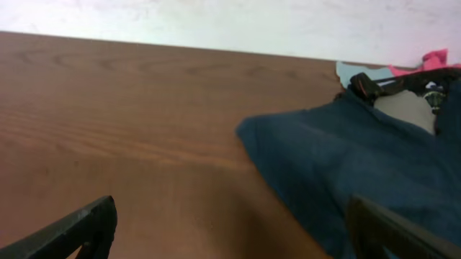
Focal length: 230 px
the blue cloth located at (332,151) left/right from fingers (m) = right 0.141
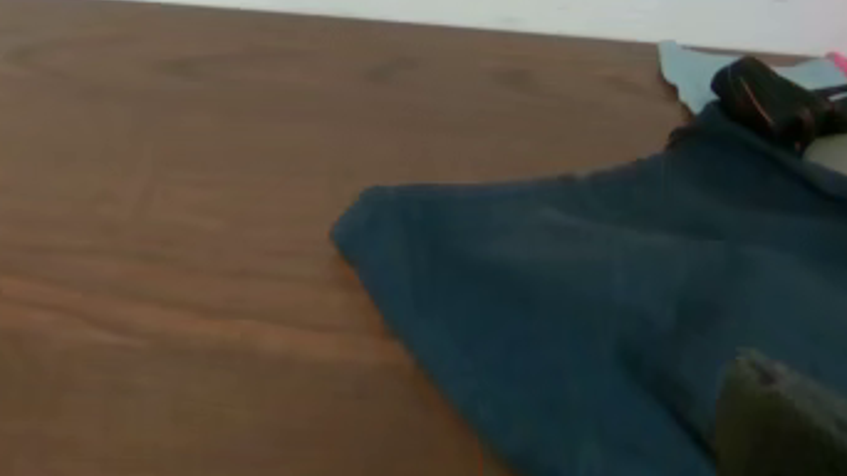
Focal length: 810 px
the blue cloth located at (575,293) left/right from fingers (m) = right 0.106
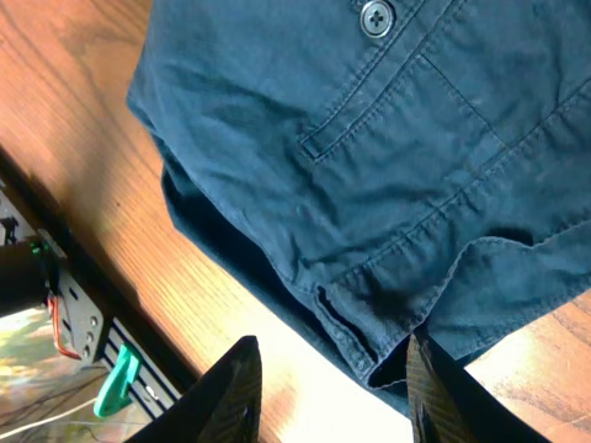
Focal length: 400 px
the button located at (374,30) left/right from fingers (m) = right 0.018
